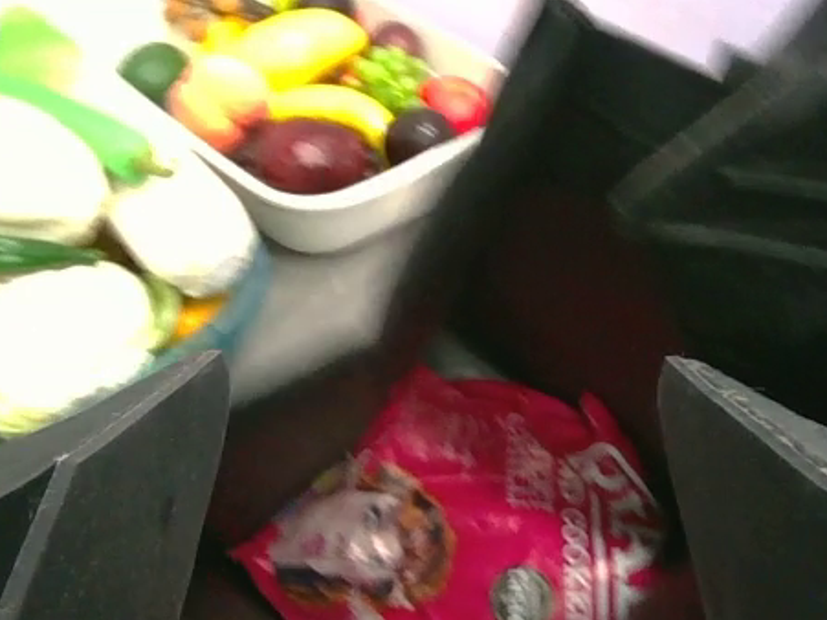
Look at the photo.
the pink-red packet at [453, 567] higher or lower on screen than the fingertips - lower
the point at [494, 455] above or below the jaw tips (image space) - below
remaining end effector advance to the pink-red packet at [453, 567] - 7.2 cm
